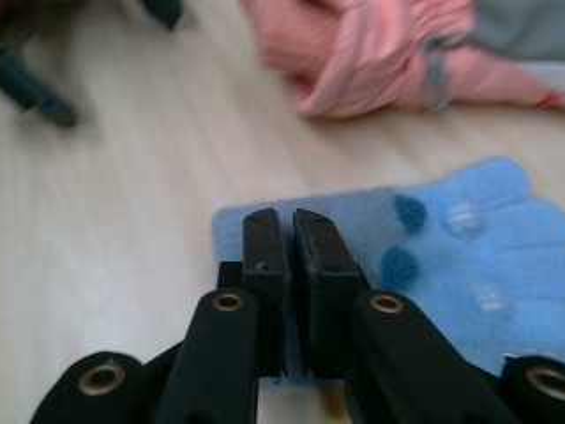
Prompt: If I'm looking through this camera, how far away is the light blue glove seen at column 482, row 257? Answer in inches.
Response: About 4.4 inches.

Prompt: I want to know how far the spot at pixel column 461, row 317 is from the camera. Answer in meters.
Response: I'd say 0.101 meters.

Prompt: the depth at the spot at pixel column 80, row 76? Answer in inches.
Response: About 7.9 inches.

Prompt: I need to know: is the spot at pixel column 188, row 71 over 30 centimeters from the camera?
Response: no

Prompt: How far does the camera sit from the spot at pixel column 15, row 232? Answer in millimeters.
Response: Close to 157 millimeters.

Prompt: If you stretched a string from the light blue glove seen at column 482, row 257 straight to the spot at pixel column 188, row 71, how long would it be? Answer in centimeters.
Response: ~16.1 centimeters

